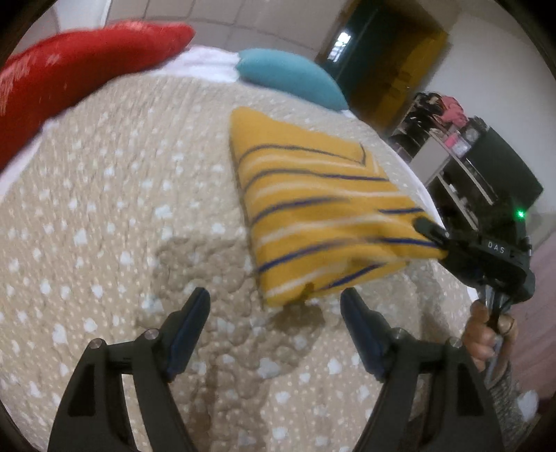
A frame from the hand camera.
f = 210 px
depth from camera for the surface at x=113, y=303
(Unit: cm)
12.9 centimeters

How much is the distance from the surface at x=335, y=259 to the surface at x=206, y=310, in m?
0.111 meters

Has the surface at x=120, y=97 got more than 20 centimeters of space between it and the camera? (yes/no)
yes

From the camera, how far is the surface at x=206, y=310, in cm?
10.1 centimeters

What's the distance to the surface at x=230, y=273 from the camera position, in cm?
18.8 centimeters

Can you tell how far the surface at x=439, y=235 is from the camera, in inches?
6.7 inches

